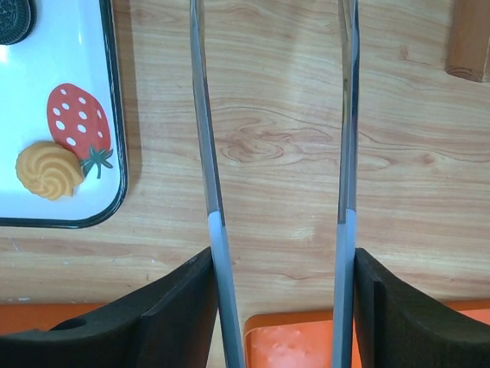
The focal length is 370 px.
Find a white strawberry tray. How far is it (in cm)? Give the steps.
Location: (28, 92)
Endpoints: (32, 30), (32, 225)
Span in pixels = 225 - 30 = 195 px
Real span ≈ 13.1 cm
Distance = focal length · real span / span in pixels = 370 · 13.1 / 195 = 24.9 cm
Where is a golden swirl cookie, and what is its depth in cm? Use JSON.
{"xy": [48, 166], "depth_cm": 25.0}
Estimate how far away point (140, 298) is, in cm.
9.0
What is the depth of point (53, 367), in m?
0.050
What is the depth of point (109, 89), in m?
0.238
